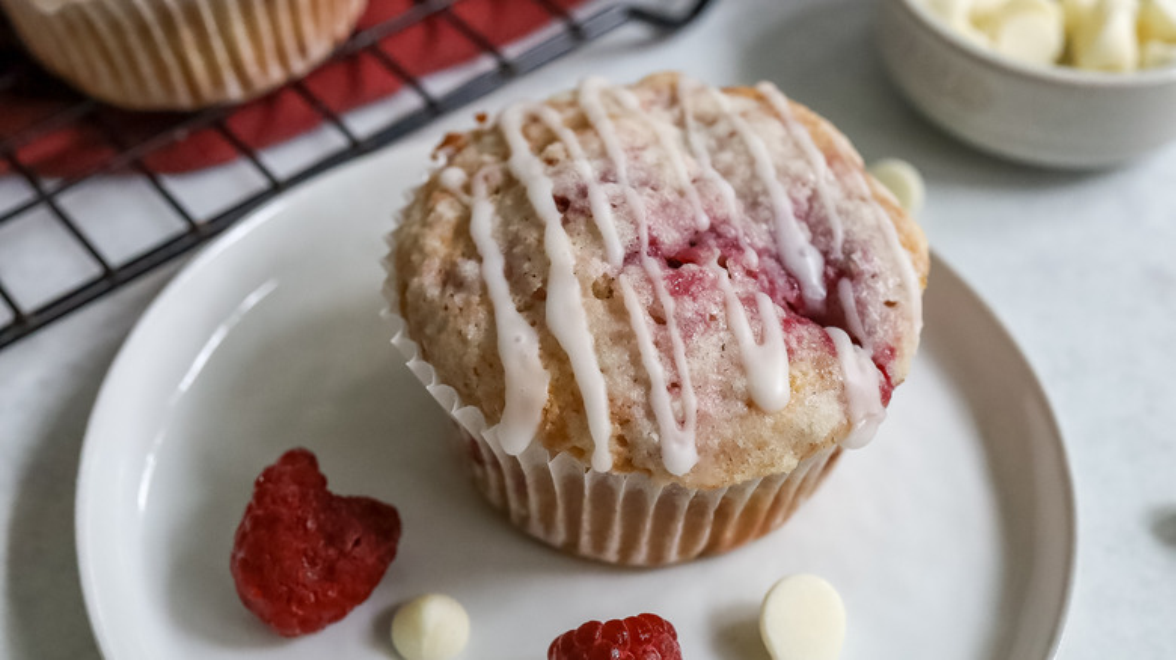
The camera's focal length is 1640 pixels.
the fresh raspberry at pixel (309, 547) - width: 1.0 inches
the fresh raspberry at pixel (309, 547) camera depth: 8.8 inches
